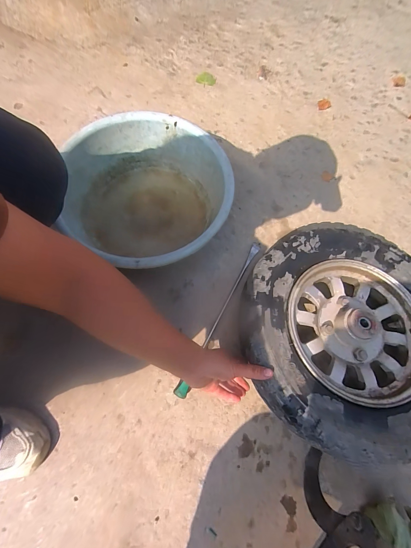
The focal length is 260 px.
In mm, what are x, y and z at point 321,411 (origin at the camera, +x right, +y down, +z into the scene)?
(179, 213, 398)

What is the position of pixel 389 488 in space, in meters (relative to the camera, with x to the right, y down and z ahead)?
(0.346, 0.403, 0.483)

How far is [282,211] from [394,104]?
1.639 feet

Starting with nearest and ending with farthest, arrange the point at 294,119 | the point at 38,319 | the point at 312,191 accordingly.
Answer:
the point at 38,319 → the point at 312,191 → the point at 294,119

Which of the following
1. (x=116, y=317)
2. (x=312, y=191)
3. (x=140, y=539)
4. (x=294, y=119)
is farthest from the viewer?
(x=294, y=119)

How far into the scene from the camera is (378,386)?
1.479 ft

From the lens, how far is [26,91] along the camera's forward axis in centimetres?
73.3

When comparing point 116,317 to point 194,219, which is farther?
point 194,219

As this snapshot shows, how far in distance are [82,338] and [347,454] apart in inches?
21.47

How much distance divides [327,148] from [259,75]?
1.088 ft

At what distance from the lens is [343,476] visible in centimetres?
49.5

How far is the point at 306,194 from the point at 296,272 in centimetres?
29.1

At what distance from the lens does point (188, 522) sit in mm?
460

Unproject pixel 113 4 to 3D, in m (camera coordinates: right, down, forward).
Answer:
(-0.298, -0.876, 0.835)

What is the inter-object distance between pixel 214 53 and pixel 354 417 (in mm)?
1064

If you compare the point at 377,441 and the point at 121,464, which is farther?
the point at 121,464

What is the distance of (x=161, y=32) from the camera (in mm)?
870

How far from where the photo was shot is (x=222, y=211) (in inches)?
19.66

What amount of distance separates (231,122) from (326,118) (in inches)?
10.88

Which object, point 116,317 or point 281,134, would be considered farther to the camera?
point 281,134

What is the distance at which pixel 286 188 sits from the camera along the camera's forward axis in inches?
27.20

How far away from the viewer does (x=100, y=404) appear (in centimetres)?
51.2

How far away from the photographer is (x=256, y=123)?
0.745 meters
